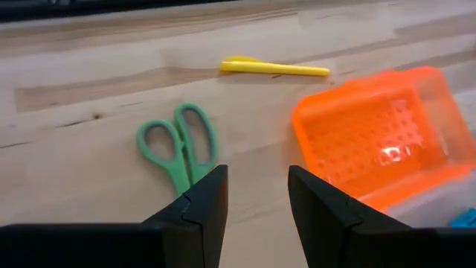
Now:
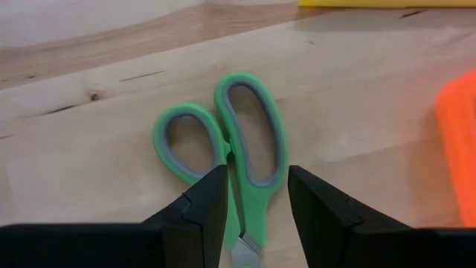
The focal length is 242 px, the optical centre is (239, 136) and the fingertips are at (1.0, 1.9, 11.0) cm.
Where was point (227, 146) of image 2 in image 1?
[182, 143]
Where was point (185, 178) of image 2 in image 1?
[159, 164]
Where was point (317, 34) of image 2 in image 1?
[229, 84]
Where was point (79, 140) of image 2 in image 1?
[84, 143]
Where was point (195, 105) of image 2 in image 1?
[164, 120]
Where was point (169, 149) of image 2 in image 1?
[147, 146]
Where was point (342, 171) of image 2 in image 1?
[248, 157]
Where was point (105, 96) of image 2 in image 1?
[104, 116]
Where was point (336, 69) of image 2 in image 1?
[240, 102]
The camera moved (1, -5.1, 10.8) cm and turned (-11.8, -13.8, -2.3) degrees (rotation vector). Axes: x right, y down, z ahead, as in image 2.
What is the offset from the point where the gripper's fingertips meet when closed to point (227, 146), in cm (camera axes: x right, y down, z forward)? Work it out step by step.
In image 1: (182, 143)
Lens distortion: small
Corrected for the turn = (182, 143) rotated by (11.8, 13.8, 2.3) degrees = (242, 92)
Parallax in y = 92 - 146 = -54 px
Pixels from centre = 92 - 136 = -44 px
Depth = (focal length * move down - pixels from centre * move ahead) / parallax = (242 * (-5.1) - (-44) * 10.8) / (-54) = (-1234.2 - (-475.2)) / (-54) = -759 / (-54) = 14.1 cm
Right of the camera = (x - centre x) * depth / focal length = (227 - 239) * 14.1 / 242 = -0.7 cm
Down from the camera = (y - centre y) * depth / focal length = (146 - 136) * 14.1 / 242 = 0.6 cm
Offset = (right, down, depth) - fingertips = (-0.7, 0.6, 14.1) - (1.0, 1.9, 11.0) = (-1.7, -1.3, 3.1) cm
Would the fingertips close on that exact spot? no
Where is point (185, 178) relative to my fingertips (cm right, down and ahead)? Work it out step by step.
In image 1: (159, 164)
Lens distortion: small
Corrected for the turn = (159, 164) rotated by (11.8, 13.8, 2.3) degrees = (220, 112)
Parallax in y = 112 - 178 = -66 px
Pixels from centre = 112 - 136 = -24 px
Depth = (focal length * move down - pixels from centre * move ahead) / parallax = (242 * (-5.1) - (-24) * 10.8) / (-66) = (-1234.2 - (-259.2)) / (-66) = -975 / (-66) = 14.8 cm
Right of the camera = (x - centre x) * depth / focal length = (185 - 239) * 14.8 / 242 = -3.3 cm
Down from the camera = (y - centre y) * depth / focal length = (178 - 136) * 14.8 / 242 = 2.6 cm
Offset = (right, down, depth) - fingertips = (-3.3, 2.6, 14.8) - (1.0, 1.9, 11.0) = (-4.3, 0.7, 3.8) cm
Would the fingertips close on that exact spot? no
